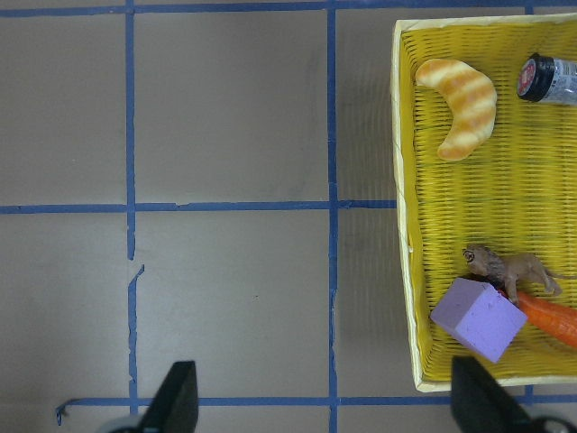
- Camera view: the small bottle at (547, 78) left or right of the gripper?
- Right.
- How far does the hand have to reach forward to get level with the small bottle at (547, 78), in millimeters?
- 301mm.
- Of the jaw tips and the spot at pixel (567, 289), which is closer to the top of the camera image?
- The spot at pixel (567, 289).
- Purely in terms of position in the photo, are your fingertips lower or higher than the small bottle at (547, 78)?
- Lower.
